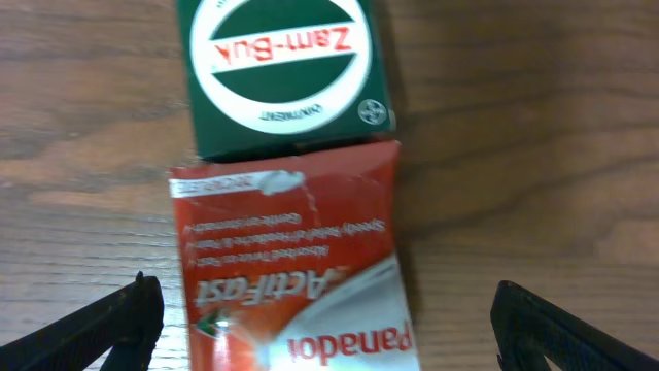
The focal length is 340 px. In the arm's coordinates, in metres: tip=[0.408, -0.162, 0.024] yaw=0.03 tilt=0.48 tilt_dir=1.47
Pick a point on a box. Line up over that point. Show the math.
Box: at (286, 87)
Spot straight below the gripper: (325, 303)
Offset right in the image ≈ -0.012 m
Offset up in the image ≈ 0.066 m
Image right, in the arm's axes = (cos(yaw), sin(yaw)) = (cos(0.03), sin(0.03)) = (1.000, 0.030)
Image up, in the arm's axes = (-sin(yaw), cos(yaw)) = (-0.030, 1.000)
Move = offset right * image right + offset up * image up = -0.012 * (1.000, 0.030) + 0.066 * (-0.030, 1.000) = (-0.014, 0.066) m
New position = tip + move = (0.408, -0.162) + (-0.014, 0.066) = (0.394, -0.096) m
Length of the move = sqrt((-0.014)^2 + 0.066^2) = 0.067 m
Lined up before the move (within 0.02 m)? 0.067 >= 0.02, so no
